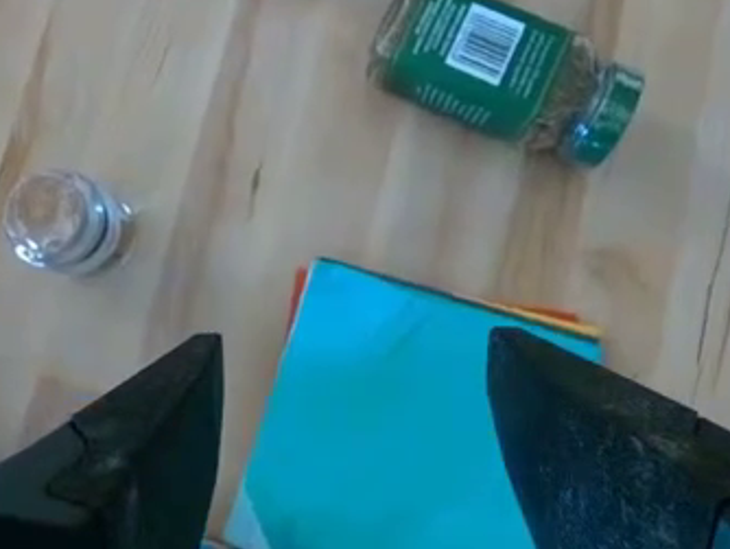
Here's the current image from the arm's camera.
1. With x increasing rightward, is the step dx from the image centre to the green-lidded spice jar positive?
yes
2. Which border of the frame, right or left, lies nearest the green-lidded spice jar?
right
